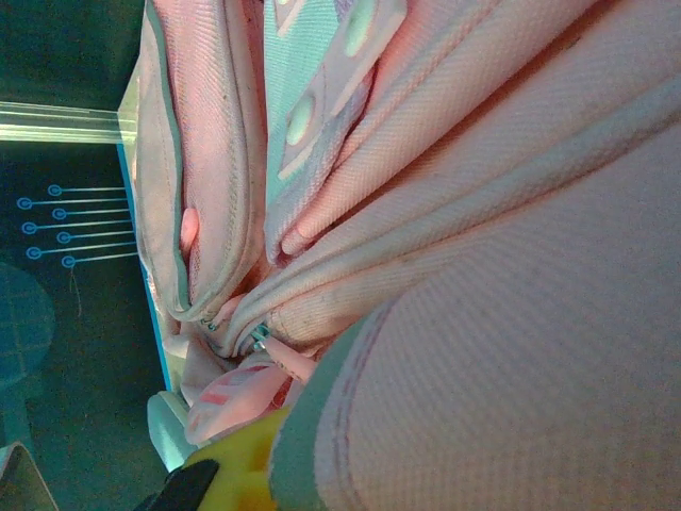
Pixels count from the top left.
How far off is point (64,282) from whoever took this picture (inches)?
approximately 23.9 in
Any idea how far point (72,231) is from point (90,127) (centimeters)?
approximately 16.5 cm
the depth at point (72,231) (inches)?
approximately 24.6 in
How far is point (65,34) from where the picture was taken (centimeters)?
approximately 48.5 cm
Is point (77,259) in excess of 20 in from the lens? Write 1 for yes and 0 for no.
1
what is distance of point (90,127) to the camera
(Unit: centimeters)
approximately 64.1 cm
